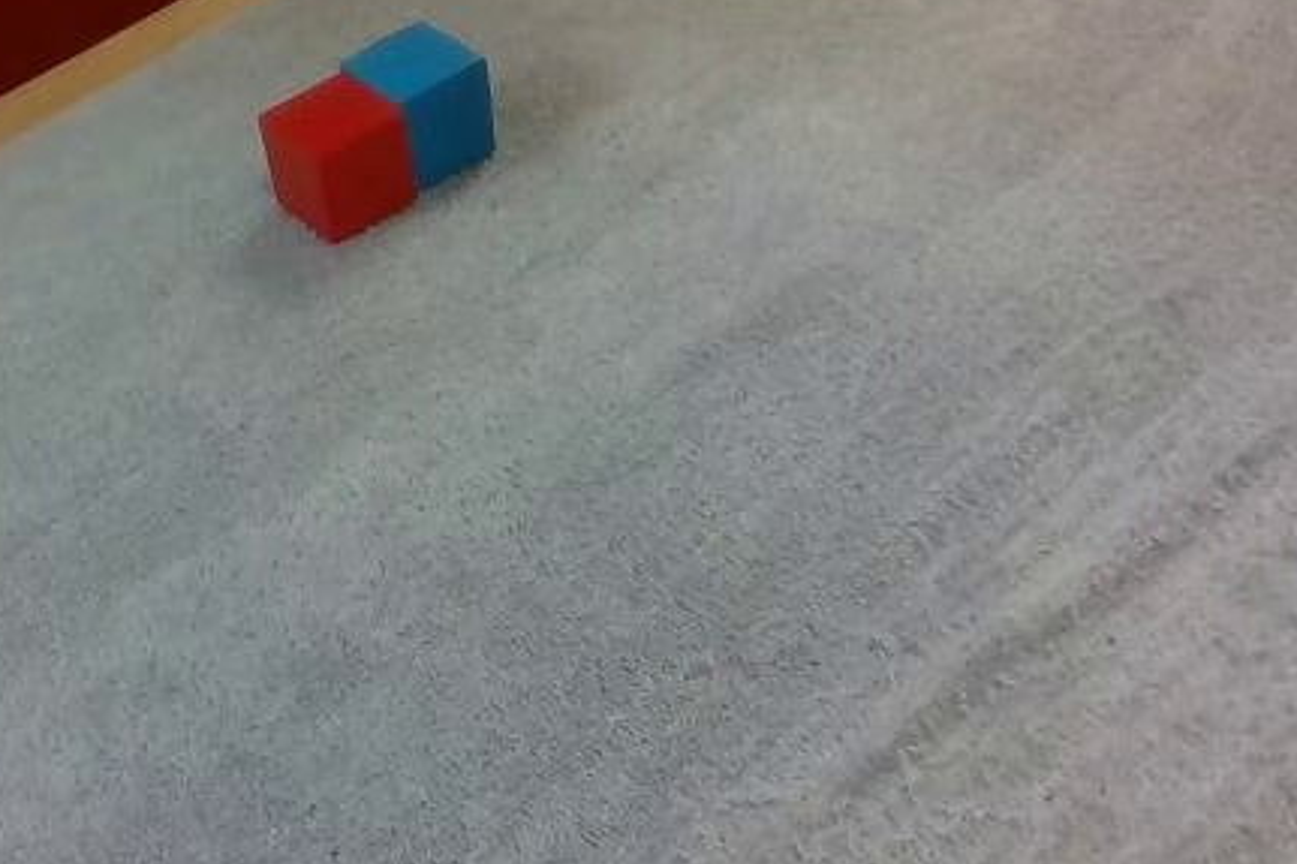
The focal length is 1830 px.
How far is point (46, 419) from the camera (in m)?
0.623
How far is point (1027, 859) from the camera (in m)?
0.449
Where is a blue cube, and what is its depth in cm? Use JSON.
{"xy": [416, 67], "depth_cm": 67.1}
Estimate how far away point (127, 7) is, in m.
1.168
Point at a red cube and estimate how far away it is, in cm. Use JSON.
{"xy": [335, 139], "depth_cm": 64.9}
